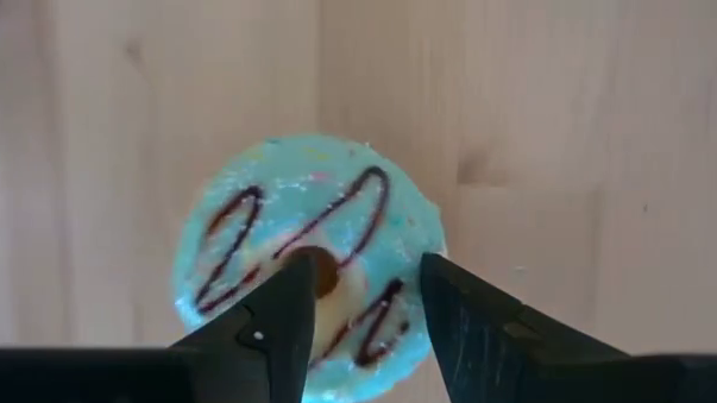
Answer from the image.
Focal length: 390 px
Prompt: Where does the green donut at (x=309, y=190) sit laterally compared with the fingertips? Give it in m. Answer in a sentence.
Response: The lateral move that lines the hand up with the green donut at (x=309, y=190) is 0.018m left.

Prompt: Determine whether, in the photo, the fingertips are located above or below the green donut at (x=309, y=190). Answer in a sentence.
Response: In the photo, the fingertips are below the green donut at (x=309, y=190).

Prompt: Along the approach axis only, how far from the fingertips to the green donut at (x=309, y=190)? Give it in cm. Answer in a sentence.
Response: Counting only the direction the gripper points, the green donut at (x=309, y=190) is ahead of the jaw tips by 0.7cm.

